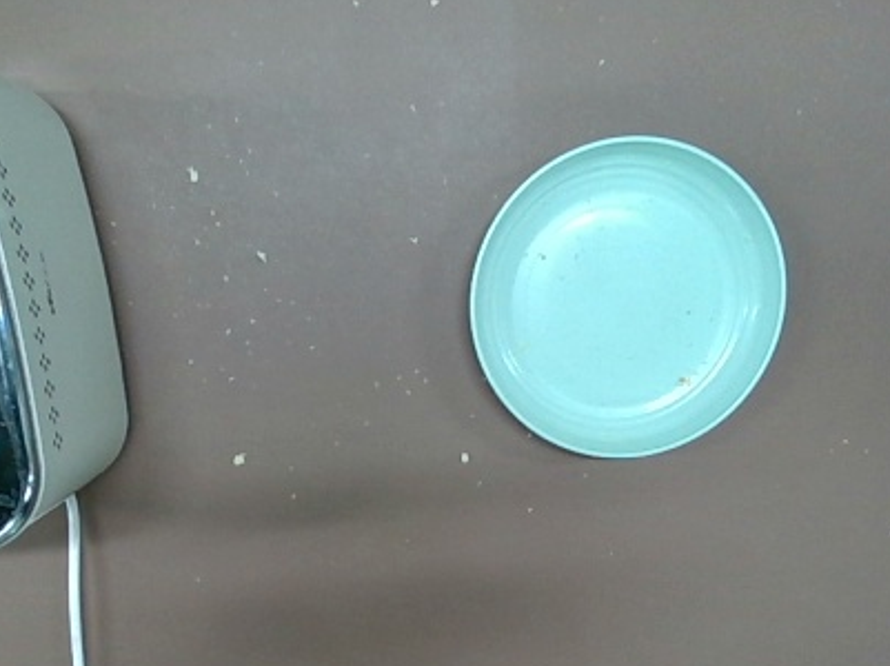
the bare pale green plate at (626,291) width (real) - 200 mm
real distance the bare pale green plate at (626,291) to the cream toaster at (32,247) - 357 mm
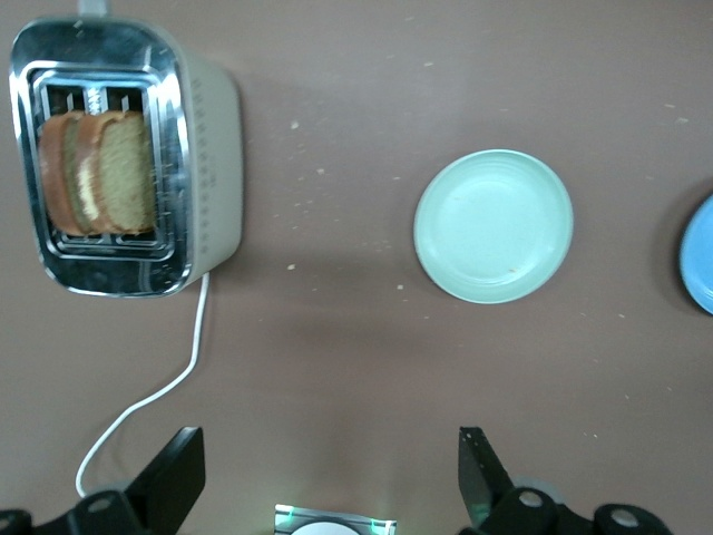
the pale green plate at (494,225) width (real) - 203 mm
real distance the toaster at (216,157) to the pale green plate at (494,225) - 350 mm
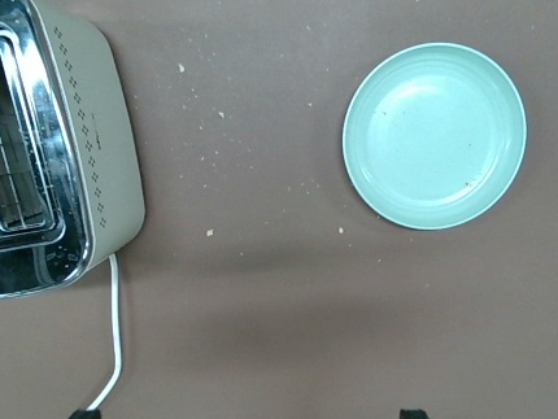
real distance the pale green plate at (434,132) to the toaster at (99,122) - 348 mm
